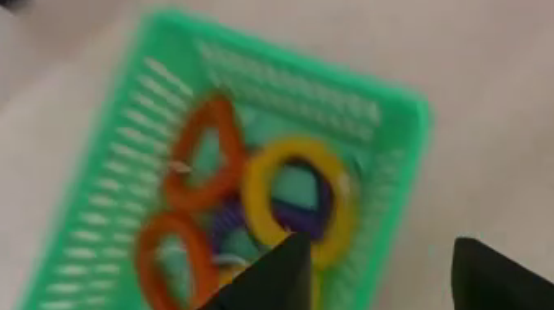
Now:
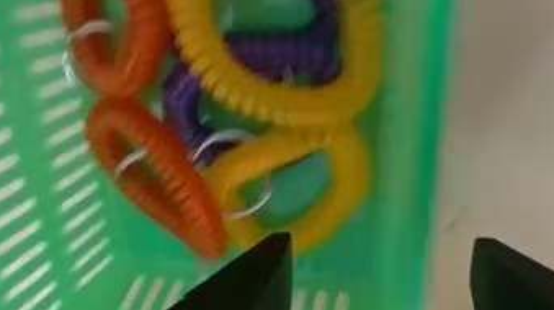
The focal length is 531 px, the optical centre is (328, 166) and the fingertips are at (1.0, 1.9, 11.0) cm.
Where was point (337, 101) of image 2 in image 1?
[316, 254]
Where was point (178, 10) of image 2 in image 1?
[248, 175]
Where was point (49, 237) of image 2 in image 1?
[77, 301]
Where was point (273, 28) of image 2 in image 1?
[293, 204]
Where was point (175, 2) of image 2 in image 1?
[248, 170]
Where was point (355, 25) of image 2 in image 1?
[340, 215]
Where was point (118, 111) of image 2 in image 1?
[175, 218]
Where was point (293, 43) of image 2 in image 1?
[302, 215]
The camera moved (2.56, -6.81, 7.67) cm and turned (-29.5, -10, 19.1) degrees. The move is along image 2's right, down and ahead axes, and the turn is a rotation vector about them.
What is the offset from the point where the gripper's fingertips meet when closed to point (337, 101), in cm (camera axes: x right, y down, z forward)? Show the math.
In image 1: (316, 254)
Lens distortion: small
With the camera's turn undone = (316, 254) rotated by (29.5, 10, -19.1) degrees = (395, -42)
Shift in y = -42 - 101 = -143 px
Pixels from centre = -42 - 166 = -208 px
Depth = (focal length · move down - pixels from centre · move ahead) / shift = (531 · (-6.81) - (-208) · 7.67) / (-143) = (-3616.11 - (-1595.36)) / (-143) = -2020.75 / (-143) = 14.1 cm
Right of the camera = (x - centre x) · depth / focal length = (337 - 328) · 14.1 / 531 = 0.2 cm
Down from the camera = (y - centre y) · depth / focal length = (101 - 166) · 14.1 / 531 = -1.7 cm
Offset = (right, down, depth) - fingertips = (0.2, -1.7, 14.1) - (1.0, 1.9, 11.0) = (-0.8, -3.6, 3.1) cm
Between the fingers? no
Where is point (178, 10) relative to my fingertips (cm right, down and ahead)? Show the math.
In image 1: (248, 175)
Lens distortion: small
With the camera's turn undone = (248, 175) rotated by (29.5, 10, -19.1) degrees = (296, -102)
Shift in x = 296 - 178 = 118 px
Pixels from centre = 296 - 328 = -32 px
Depth = (focal length · move right - pixels from centre · move ahead) / shift = (531 · 2.56 - (-32) · 7.67) / 118 = (1359.36 - (-245.44)) / 118 = 1604.8 / 118 = 13.6 cm
Right of the camera = (x - centre x) · depth / focal length = (178 - 328) · 13.6 / 531 = -3.8 cm
Down from the camera = (y - centre y) · depth / focal length = (10 - 166) · 13.6 / 531 = -4.0 cm
Offset = (right, down, depth) - fingertips = (-3.8, -4.0, 13.6) - (1.0, 1.9, 11.0) = (-4.8, -5.9, 2.6) cm
Between the fingers? no
